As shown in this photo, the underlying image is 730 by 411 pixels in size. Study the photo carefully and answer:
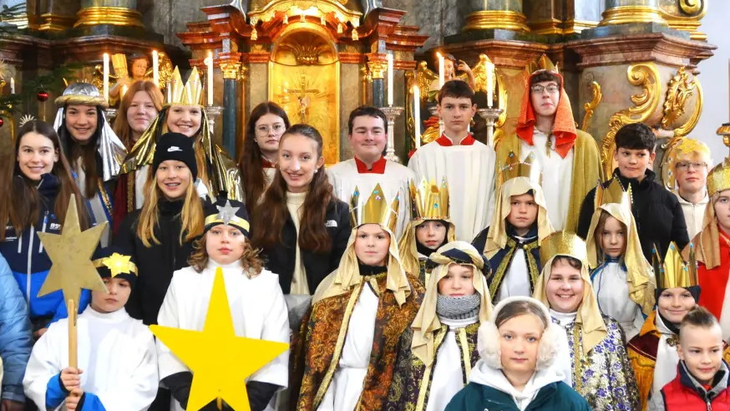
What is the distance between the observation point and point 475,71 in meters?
7.65

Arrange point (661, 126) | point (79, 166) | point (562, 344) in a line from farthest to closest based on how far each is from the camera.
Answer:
point (661, 126), point (79, 166), point (562, 344)

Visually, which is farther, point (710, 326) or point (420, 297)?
point (420, 297)

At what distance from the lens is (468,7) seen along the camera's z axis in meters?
8.48

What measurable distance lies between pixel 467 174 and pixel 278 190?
1.39 m

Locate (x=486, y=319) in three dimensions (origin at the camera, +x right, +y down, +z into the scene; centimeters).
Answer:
(50, 47, 440)

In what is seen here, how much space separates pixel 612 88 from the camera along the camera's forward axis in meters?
7.76

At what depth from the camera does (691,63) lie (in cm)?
810

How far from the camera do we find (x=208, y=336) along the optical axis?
4.41 metres

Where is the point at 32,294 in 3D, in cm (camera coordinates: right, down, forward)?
(-149, 40, 500)

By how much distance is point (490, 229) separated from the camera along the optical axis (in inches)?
202

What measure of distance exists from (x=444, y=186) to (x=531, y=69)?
2253 millimetres

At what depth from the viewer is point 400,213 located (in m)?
5.93

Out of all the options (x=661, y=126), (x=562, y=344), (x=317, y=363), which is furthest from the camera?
(x=661, y=126)

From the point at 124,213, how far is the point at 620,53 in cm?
382

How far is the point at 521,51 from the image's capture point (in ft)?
26.1

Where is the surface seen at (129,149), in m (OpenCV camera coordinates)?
(-1.29, -0.31, 6.15)

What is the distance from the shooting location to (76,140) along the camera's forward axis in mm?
5843

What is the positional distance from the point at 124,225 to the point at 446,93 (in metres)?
2.09

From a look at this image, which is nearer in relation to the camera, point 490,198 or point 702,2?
point 490,198

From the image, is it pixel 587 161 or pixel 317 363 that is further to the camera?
pixel 587 161

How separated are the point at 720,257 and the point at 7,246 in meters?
3.27

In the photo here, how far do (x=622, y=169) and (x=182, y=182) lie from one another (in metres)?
2.19
